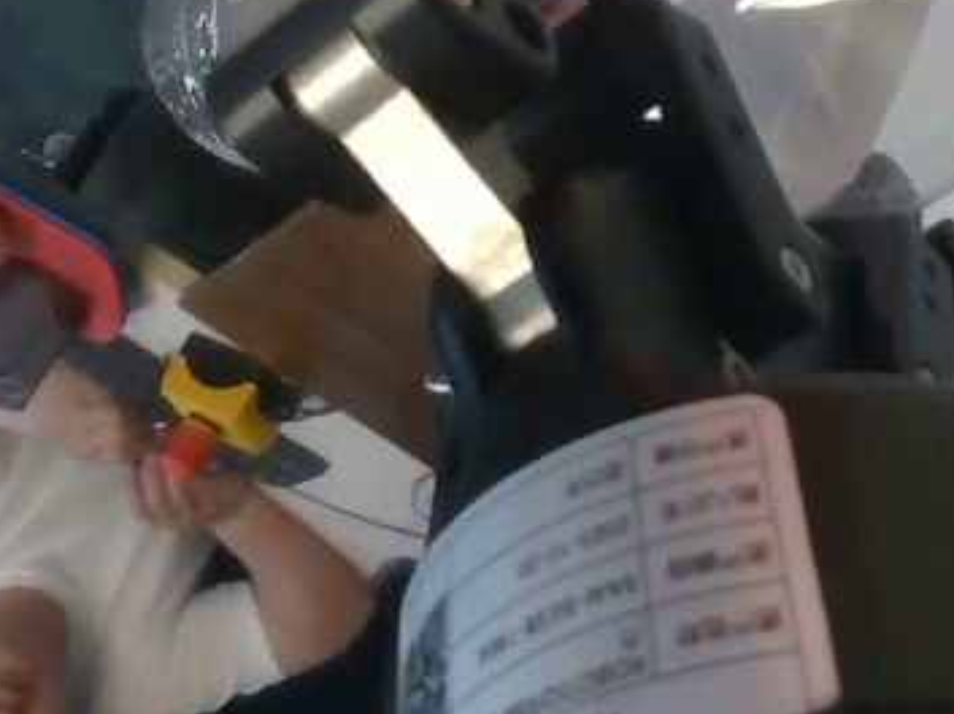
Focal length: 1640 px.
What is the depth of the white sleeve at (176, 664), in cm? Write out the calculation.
True size ≈ 19.1 cm
Edges: (97, 700), (260, 627)
Apparent size = sqrt((260 - 97)^2 + (700 - 627)^2) = 179 px
Depth = focal length * true size / apparent size = 1640 * 19.1 / 179 = 175.0 cm
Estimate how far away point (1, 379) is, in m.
1.303
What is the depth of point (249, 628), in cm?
175.6
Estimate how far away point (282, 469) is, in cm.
153.8
